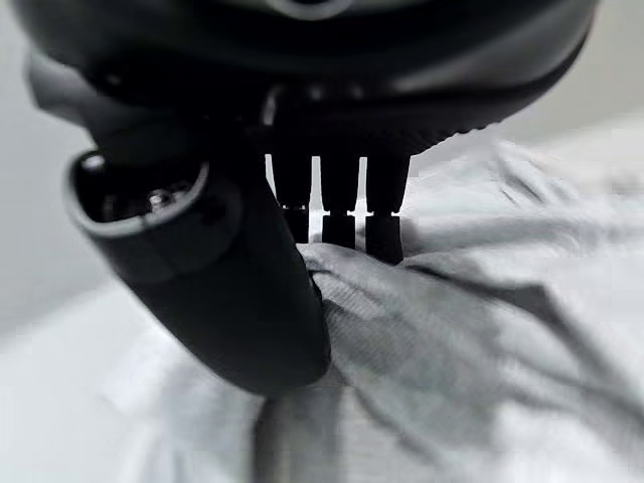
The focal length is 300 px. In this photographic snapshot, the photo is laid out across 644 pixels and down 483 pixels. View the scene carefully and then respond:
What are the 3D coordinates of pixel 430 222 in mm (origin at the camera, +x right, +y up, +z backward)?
(60, 16, -167)

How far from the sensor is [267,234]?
0.200 ft

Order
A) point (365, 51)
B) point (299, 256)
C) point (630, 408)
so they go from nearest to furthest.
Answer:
point (365, 51)
point (299, 256)
point (630, 408)

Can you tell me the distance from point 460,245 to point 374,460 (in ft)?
0.352

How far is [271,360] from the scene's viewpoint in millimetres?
81

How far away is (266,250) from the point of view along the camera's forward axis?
0.062 meters

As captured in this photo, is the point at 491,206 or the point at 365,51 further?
the point at 491,206

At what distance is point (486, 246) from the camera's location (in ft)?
0.498

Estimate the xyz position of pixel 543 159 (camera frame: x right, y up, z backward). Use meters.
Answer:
(0.139, 0.058, -0.189)

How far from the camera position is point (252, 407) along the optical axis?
0.395 feet

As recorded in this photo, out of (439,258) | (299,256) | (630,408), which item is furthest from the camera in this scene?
(439,258)

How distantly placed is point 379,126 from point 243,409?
11.5cm

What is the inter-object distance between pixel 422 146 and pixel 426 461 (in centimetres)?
10.4

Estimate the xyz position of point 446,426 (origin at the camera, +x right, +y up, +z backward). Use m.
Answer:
(0.044, -0.062, -0.108)

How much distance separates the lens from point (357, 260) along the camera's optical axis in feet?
0.381

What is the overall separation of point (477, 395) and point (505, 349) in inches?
0.85

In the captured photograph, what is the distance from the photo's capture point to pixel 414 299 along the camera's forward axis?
114 millimetres

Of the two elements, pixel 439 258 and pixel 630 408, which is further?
pixel 439 258

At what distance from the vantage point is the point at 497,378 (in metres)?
0.114

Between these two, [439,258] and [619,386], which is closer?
[619,386]

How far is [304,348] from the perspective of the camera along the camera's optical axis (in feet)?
0.277

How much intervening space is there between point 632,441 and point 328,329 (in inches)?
4.15
